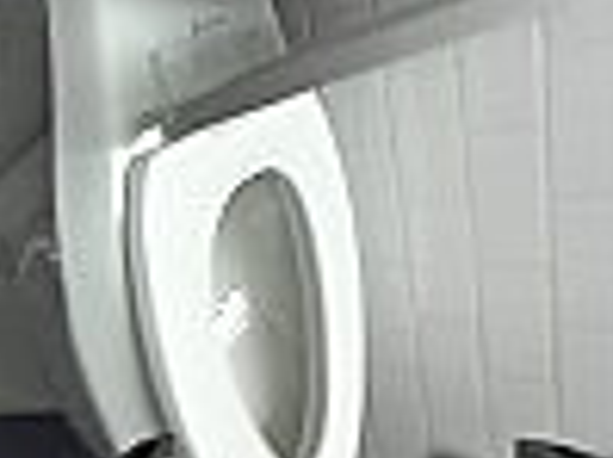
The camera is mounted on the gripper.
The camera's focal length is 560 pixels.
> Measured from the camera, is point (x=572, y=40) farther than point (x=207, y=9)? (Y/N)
Y
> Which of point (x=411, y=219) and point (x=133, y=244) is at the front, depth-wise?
point (x=133, y=244)
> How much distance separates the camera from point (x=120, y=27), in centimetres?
35.3 centimeters
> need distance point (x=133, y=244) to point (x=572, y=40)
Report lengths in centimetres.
45.5 centimeters
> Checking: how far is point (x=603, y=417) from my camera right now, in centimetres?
65.7 centimeters
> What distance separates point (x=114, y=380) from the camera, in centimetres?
35.1 centimeters
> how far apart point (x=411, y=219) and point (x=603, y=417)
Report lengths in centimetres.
31.0 centimeters
